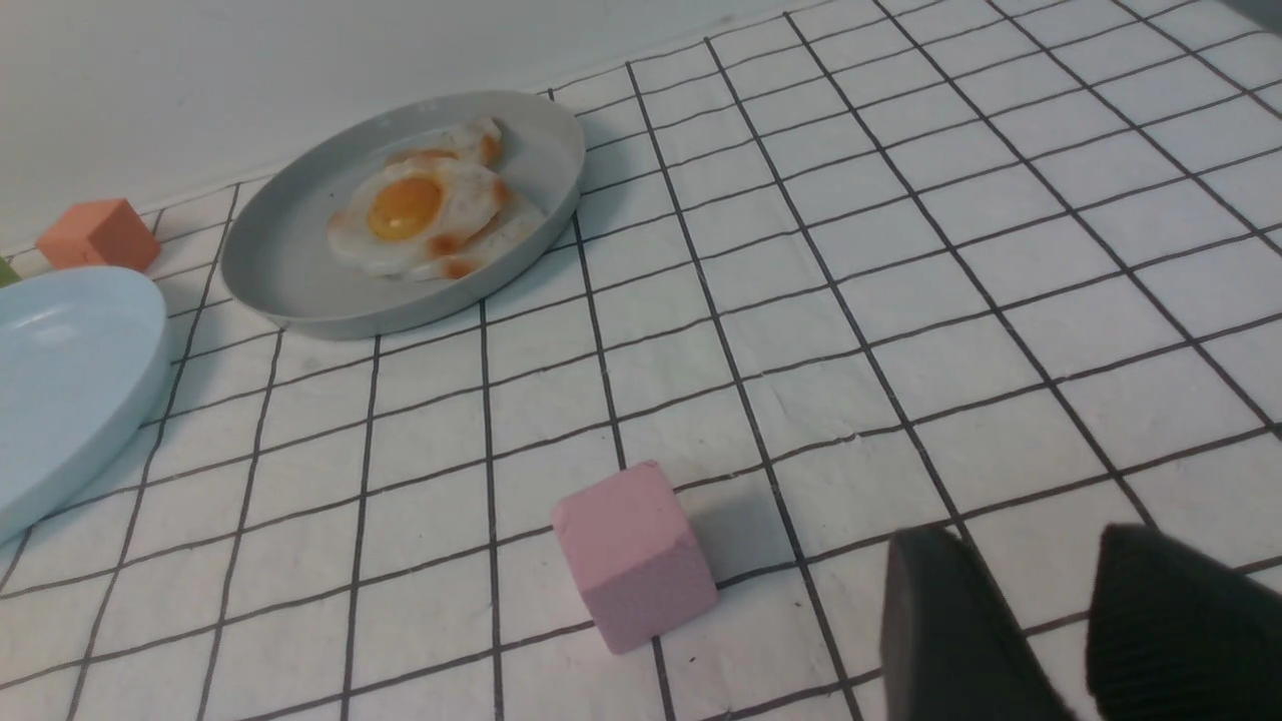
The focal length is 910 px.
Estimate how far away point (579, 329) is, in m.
0.374
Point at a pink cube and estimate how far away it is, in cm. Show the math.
Location: (629, 544)
Endpoints: (598, 483), (668, 629)
Apparent size = sqrt((668 - 598)^2 + (629 - 483)^2) = 162 px
Physical size: about 4.7 cm
Depth = focal length * physical size / apparent size = 910 * 4.7 / 162 = 26.4 cm
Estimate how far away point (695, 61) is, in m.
0.518
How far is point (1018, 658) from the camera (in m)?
0.082
